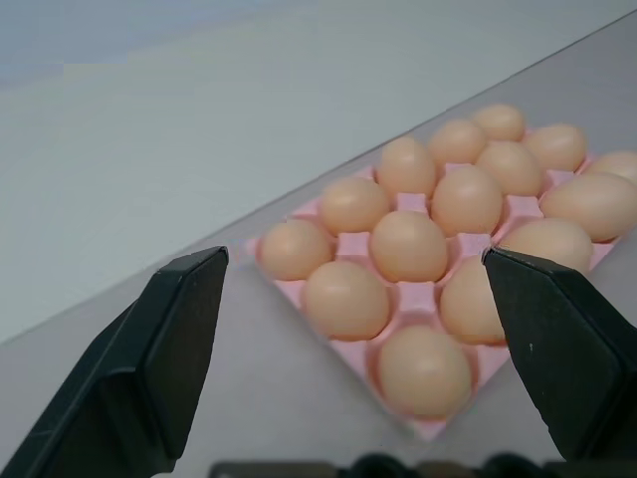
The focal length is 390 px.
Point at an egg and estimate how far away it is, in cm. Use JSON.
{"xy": [423, 365], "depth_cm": 16.0}
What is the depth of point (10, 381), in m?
0.203
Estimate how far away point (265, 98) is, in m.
0.410
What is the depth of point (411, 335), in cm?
17.9
